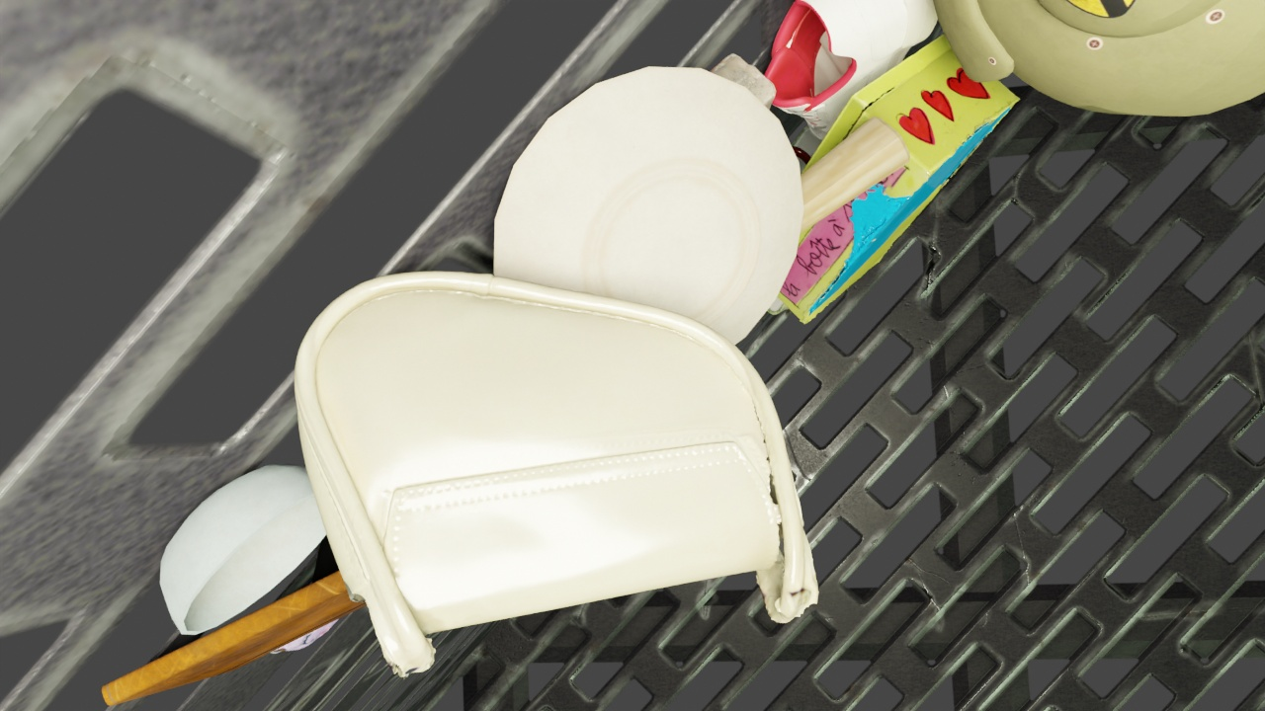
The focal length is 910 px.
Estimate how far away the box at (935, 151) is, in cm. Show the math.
Opposite edges: (994, 81), (793, 313)
True size ≈ 23.8 cm
Apparent size = sqrt((994 - 793)^2 + (313 - 81)^2) = 307 px
Distance = focal length * true size / apparent size = 910 * 23.8 / 307 = 70.5 cm
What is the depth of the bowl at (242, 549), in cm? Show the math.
Opposite edges: (164, 600), (312, 489)
True size ≈ 9.9 cm
Apparent size = sqrt((312 - 164)^2 + (600 - 489)^2) = 185 px
Distance = focal length * true size / apparent size = 910 * 9.9 / 185 = 48.7 cm
